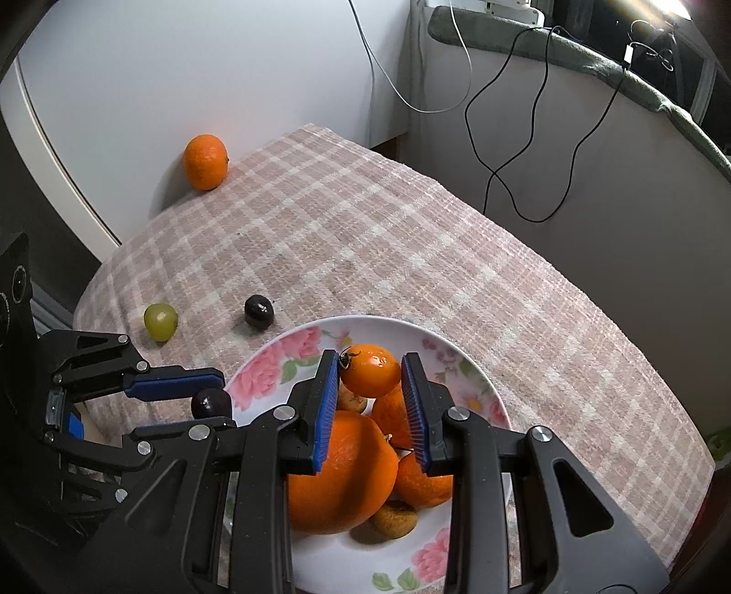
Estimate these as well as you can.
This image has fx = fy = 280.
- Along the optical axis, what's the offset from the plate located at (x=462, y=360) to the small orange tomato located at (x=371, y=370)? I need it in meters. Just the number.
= -0.044
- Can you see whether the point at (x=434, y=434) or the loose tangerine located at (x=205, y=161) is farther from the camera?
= loose tangerine located at (x=205, y=161)
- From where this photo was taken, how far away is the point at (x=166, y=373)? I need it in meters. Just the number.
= 0.118
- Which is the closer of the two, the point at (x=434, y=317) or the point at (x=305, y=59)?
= point at (x=434, y=317)
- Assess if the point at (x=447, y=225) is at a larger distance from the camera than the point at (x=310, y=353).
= yes
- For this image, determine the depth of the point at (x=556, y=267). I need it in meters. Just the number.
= 0.491
